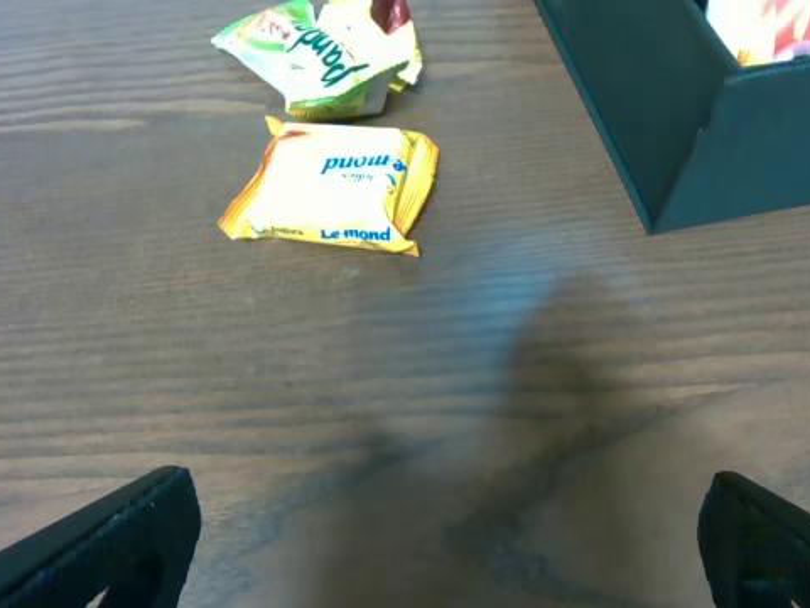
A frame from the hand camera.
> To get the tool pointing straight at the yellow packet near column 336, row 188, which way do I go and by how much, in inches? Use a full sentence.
For a straight-on approach to the yellow packet near column 336, row 188, shift the end effector 1.7 in left and 0.7 in up.
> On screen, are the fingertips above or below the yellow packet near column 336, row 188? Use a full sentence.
The fingertips appear below the yellow packet near column 336, row 188 in the image.
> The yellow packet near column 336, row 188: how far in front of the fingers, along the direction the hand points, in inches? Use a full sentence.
To be level with the yellow packet near column 336, row 188, the gripper must still advance 5.7 in.
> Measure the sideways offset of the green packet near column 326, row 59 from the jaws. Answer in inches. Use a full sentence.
To line the gripper up with the green packet near column 326, row 59, it needs to move 2.0 in left.
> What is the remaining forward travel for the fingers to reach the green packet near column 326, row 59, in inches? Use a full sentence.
The along-axis distance from the fingertips to the green packet near column 326, row 59 works out to 7.5 in.
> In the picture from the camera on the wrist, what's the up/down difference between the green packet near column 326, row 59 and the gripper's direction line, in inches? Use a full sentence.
The vertical component of the green packet near column 326, row 59's offset from the gripper axis, in the wrist image, is 2.5 in up.
